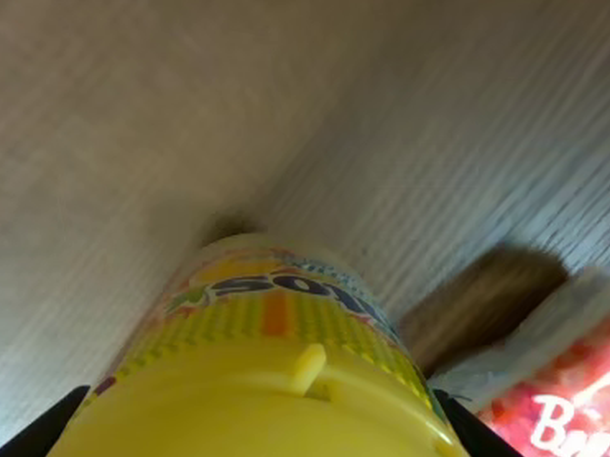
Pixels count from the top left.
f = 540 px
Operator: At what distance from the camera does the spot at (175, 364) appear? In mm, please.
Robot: It's roughly 65 millimeters from the lens.
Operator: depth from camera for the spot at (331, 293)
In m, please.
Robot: The camera is 0.094 meters from the spot at (331, 293).
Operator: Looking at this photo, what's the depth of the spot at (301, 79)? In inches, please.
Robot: That's 5.7 inches.
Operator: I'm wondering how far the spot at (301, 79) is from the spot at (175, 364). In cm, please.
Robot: Approximately 9.8 centimeters.
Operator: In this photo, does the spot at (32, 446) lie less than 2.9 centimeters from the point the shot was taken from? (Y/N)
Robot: N
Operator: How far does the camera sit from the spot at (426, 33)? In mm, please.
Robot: Depth: 148 millimeters.
